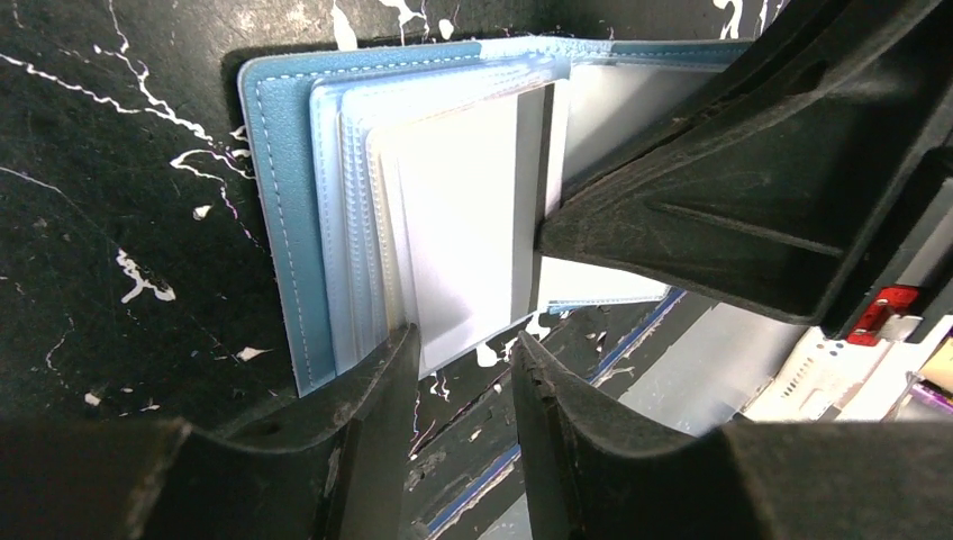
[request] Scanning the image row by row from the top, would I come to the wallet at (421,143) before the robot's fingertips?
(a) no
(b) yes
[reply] (b) yes
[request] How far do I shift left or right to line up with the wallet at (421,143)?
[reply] left 0.9 cm
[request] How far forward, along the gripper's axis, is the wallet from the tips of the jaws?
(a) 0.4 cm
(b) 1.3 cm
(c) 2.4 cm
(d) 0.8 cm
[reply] (c) 2.4 cm
